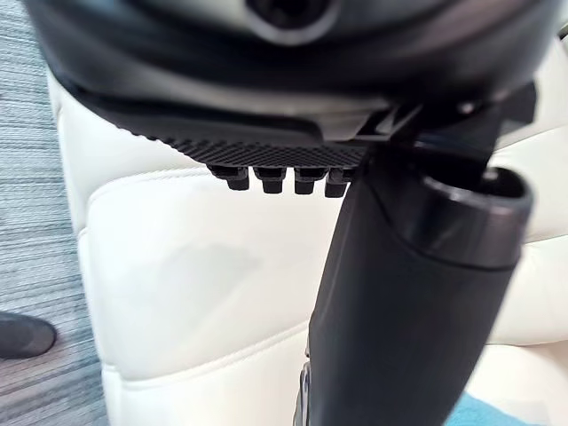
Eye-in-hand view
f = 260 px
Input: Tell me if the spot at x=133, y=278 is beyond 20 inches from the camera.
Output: no
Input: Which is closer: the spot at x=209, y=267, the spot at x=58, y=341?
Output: the spot at x=209, y=267
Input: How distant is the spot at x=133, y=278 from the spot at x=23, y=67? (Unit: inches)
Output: 24.2 inches
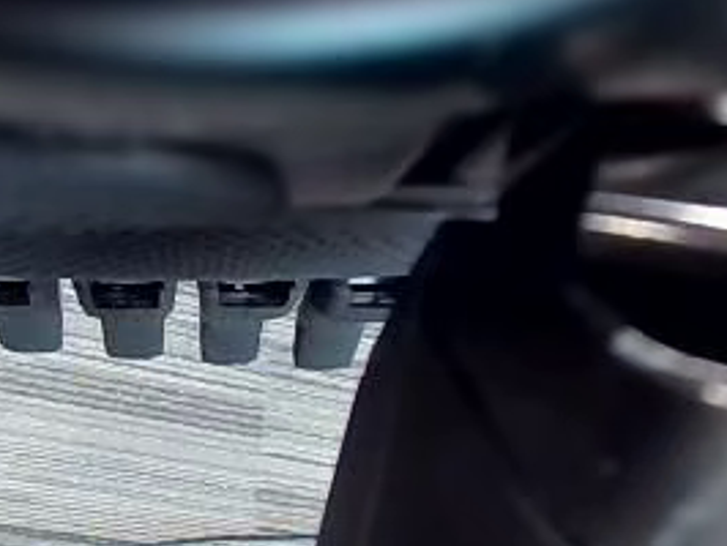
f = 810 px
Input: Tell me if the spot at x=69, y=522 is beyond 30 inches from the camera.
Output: no
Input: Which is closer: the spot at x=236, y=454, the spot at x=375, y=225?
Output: the spot at x=375, y=225
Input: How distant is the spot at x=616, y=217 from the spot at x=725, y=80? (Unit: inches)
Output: 0.4 inches
